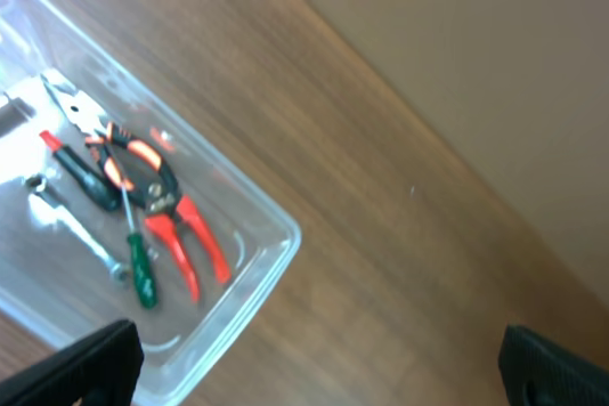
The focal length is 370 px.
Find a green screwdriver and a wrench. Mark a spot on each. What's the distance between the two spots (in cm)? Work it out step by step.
Green screwdriver: pixel (144, 281), depth ≈ 34.9 cm
Wrench: pixel (38, 184), depth ≈ 34.6 cm
Difference in the image plane ≈ 13.6 cm
Depth difference = 34.9 - 34.6 = 0.3 cm
Total distance = sqrt(difference in the image plane^2 + depth difference^2) = sqrt(13.6^2 + 0.3^2) = 13.6 cm
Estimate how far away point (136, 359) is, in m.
0.093
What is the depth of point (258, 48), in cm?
47.6
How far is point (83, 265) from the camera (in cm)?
34.7
